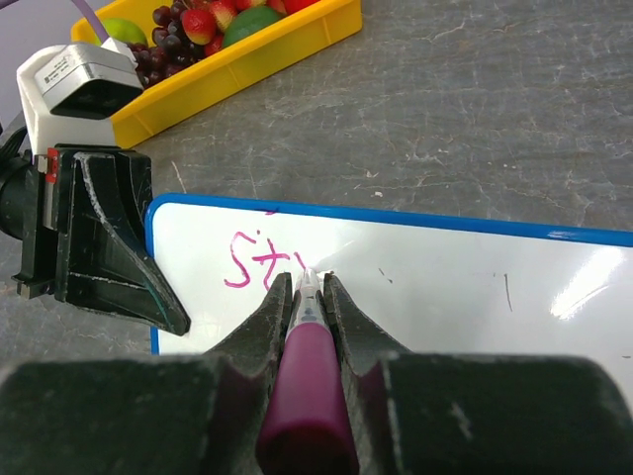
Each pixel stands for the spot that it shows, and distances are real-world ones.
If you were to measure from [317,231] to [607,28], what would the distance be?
0.41 m

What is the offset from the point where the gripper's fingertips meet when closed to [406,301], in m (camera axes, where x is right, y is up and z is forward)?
(0.049, -0.014, 0.045)

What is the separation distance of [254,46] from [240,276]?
1.036 feet

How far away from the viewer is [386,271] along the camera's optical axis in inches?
7.70

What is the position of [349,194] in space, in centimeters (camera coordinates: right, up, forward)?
(3.4, 4.3, 38.0)

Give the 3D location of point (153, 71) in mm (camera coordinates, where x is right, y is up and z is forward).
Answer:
(-200, 207, 477)

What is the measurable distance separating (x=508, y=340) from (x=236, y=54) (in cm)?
40.2

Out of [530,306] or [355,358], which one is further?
[530,306]

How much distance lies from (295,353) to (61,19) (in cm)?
86.9

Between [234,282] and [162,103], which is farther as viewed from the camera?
[162,103]

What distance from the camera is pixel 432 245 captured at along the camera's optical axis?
18.4 cm

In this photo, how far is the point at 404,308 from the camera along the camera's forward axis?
0.20 metres

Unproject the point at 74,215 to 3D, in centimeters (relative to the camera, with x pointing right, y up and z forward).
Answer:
(-14.3, 1.4, 22.9)

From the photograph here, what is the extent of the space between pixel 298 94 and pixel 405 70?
12.6cm

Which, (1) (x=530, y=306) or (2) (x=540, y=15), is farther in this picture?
(2) (x=540, y=15)

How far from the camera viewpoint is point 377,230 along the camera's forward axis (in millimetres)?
193

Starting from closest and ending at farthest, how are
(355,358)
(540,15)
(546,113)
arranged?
(355,358) < (546,113) < (540,15)

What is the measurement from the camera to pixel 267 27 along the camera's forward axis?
0.43 m

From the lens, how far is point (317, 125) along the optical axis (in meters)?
0.43

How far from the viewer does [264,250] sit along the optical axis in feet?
0.71

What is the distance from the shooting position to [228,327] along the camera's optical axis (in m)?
0.24

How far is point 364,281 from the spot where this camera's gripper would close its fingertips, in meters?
0.06

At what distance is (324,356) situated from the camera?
0.273ft

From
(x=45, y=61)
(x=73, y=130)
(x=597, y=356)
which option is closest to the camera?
(x=597, y=356)

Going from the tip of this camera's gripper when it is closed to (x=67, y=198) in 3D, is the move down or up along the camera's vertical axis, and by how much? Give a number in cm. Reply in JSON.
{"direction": "up", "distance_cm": 4.2}

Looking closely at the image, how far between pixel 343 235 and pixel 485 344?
0.285 ft

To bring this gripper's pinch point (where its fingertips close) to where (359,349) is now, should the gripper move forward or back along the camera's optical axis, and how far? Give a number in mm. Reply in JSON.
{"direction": "back", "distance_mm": 68}
